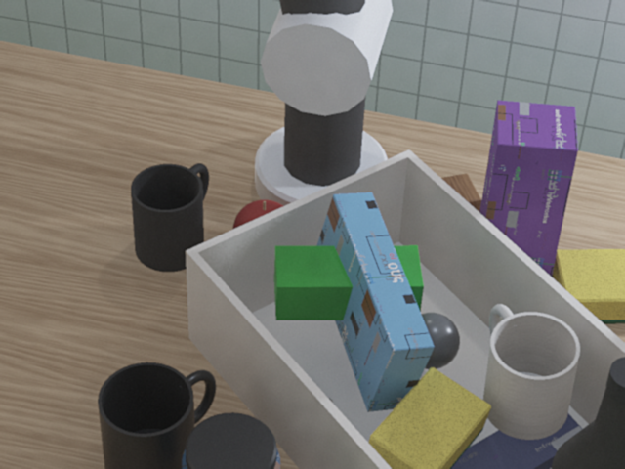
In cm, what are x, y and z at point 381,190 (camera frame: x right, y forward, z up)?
(6.8, 145.1, 4.4)

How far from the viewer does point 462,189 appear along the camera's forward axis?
1.56 m

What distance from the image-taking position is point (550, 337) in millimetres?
1294

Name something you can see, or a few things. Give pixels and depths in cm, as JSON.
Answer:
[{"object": "sponge", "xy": [431, 425], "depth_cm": 124.7}]

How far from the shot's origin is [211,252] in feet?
4.43

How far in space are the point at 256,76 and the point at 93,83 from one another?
0.29 m

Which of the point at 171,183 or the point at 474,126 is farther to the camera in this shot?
the point at 474,126

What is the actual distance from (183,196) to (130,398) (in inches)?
10.87

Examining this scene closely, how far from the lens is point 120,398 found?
129.0cm

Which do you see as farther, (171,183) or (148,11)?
(148,11)

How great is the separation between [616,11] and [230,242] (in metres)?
0.63

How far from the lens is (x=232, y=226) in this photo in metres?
1.49

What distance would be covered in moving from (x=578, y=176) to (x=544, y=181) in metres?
0.24

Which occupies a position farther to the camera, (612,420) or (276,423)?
(276,423)

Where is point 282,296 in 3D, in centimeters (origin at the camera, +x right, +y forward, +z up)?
(-2.7, 130.5, -5.5)

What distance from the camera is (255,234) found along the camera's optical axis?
1.37 m

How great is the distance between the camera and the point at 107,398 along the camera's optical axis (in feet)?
4.17

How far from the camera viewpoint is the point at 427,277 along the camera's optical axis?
4.883 ft
